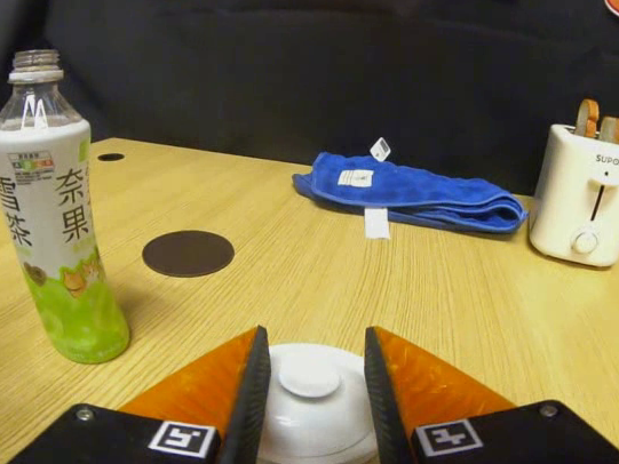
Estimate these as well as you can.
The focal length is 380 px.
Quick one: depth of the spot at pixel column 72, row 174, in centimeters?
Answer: 14.8
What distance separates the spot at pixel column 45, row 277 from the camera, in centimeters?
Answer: 15.8
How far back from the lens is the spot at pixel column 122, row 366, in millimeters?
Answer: 209
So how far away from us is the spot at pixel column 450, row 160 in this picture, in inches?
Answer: 22.0
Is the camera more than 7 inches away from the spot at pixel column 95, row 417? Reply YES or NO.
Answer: NO
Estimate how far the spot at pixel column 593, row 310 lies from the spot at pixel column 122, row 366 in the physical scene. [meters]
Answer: 0.393
